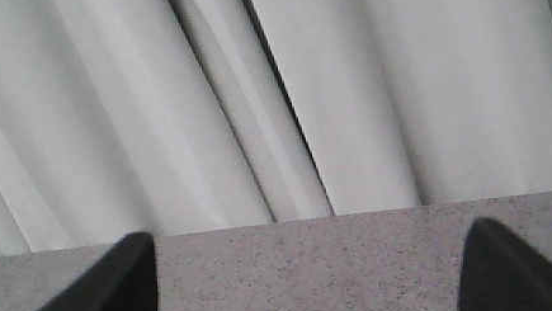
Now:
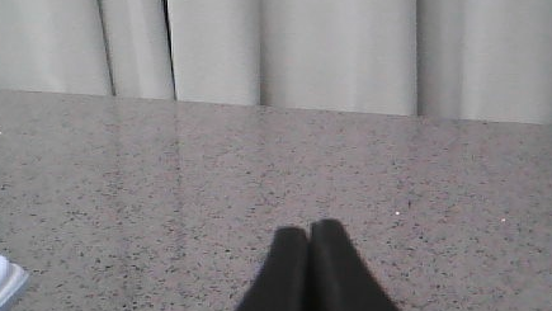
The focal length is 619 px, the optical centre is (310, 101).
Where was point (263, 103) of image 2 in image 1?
[424, 202]
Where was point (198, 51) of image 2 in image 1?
[344, 166]
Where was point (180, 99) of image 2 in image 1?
[339, 214]
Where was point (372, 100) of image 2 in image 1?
[543, 176]
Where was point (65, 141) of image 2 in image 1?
[247, 302]
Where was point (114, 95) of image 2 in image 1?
[276, 222]
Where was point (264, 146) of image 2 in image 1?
[444, 271]
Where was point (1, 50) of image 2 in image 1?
[163, 199]
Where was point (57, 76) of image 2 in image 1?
[219, 214]
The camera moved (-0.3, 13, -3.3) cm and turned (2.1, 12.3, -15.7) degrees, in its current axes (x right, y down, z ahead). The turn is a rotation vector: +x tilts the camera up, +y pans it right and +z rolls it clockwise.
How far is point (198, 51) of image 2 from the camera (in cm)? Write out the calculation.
Match in image 1: (344, 166)
Lens distortion: small
With the camera's turn undone = (344, 166) rotated by (-2.1, -12.3, 15.7) degrees = (189, 178)
Disparity in y = 178 - 51 = 127 px
Pixels from centre = 178 - 101 = 77 px
Depth = (focal length * move down - pixels from centre * move ahead) / disparity = (619 * 13 - 77 * (-3.3)) / 127 = (8047 - (-254.1)) / 127 = 8301.1 / 127 = 65.4 cm
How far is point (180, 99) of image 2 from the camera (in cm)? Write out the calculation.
Match in image 1: (339, 214)
Lens distortion: small
With the camera's turn undone = (339, 214) rotated by (-2.1, -12.3, 15.7) degrees = (171, 225)
Disparity in y = 225 - 99 = 126 px
Pixels from centre = 225 - 101 = 124 px
Depth = (focal length * move down - pixels from centre * move ahead) / disparity = (619 * 13 - 124 * (-3.3)) / 126 = (8047 - (-409.2)) / 126 = 8456.2 / 126 = 67.1 cm
